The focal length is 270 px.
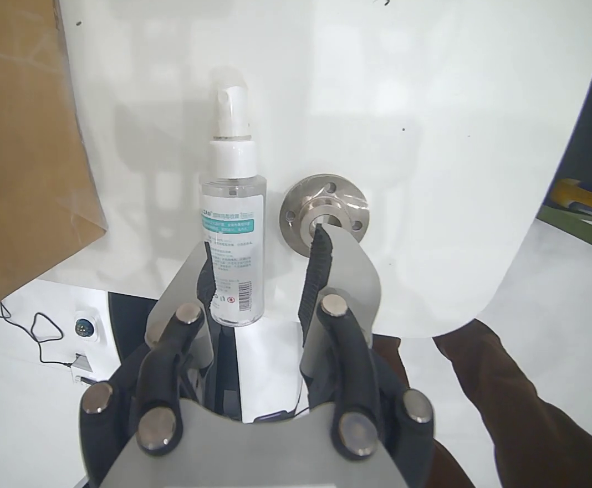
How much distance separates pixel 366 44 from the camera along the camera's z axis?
141 millimetres

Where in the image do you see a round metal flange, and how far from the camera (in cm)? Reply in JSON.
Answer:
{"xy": [325, 215], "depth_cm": 16.0}

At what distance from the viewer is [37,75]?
12.0 cm

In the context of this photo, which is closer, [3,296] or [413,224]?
[3,296]

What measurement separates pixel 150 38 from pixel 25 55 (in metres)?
0.065

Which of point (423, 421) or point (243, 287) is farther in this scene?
point (243, 287)

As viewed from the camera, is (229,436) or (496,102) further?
(496,102)

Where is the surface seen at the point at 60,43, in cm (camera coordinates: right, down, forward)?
(-13.9, -12.0, 13.3)

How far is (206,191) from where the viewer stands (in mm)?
137

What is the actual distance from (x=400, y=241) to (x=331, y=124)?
87 millimetres

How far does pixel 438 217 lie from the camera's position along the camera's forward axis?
0.176m

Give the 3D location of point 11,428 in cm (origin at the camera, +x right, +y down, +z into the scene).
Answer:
(-170.2, 111.9, 124.1)

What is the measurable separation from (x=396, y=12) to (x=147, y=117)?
0.150 metres

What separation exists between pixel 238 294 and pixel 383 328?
0.121 meters

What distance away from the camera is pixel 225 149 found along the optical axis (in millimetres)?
134

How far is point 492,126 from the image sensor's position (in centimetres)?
15.5

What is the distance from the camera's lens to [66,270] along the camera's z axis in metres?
0.200

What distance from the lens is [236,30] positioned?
0.453ft

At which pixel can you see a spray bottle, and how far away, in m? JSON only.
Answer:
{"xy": [233, 226], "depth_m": 0.141}
